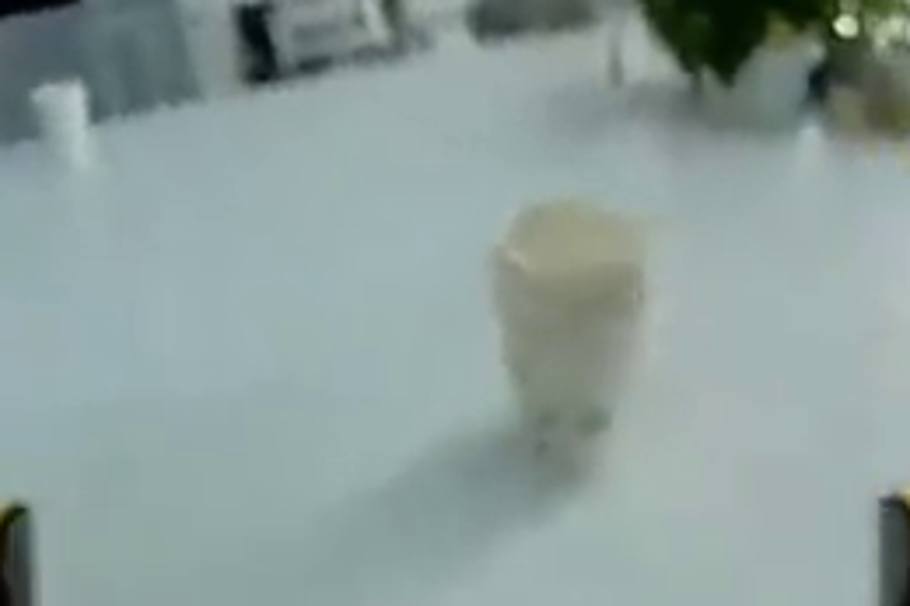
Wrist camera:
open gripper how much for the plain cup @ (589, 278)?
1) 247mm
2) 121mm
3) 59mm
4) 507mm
3)
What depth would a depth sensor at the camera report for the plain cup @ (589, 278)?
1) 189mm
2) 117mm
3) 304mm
3)
